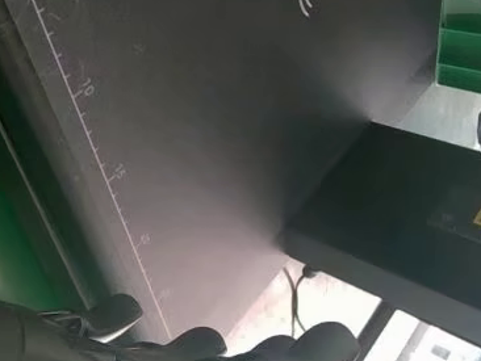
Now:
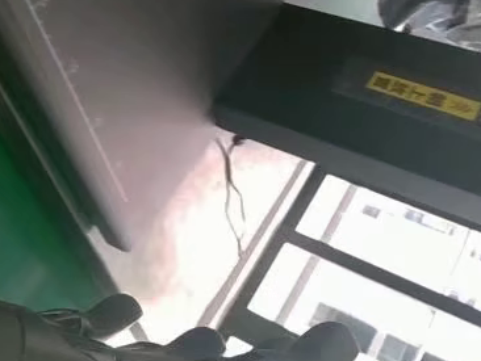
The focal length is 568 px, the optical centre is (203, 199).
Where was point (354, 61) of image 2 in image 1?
[457, 192]
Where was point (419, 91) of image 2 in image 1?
out of view
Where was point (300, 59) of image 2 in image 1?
[389, 184]
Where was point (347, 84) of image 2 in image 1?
[448, 217]
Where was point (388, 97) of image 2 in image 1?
out of view
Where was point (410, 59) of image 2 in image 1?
out of view
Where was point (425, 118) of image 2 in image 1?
out of view
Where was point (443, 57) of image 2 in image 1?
out of view
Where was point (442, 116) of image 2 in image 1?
out of view
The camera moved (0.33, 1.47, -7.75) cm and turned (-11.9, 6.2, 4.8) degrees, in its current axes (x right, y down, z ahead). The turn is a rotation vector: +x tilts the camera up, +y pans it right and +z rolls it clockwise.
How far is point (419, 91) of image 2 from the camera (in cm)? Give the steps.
In image 1: out of view, so can't triangulate
Depth ~ 49.0 cm
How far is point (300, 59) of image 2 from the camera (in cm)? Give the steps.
In image 1: (389, 184)
Lens distortion: small
With the camera's turn undone = (389, 184) rotated by (11.9, -6.2, -4.8) degrees = (321, 53)
Parallax in x = 321 - 300 = 21 px
Pixels from centre = 321 - 203 = 118 px
Depth = (focal length * move right - pixels from centre * move ahead) / parallax = (568 * 0.33 - 118 * (-7.75)) / 21 = (187.44 - (-914.5)) / 21 = 1101.94 / 21 = 52.5 cm
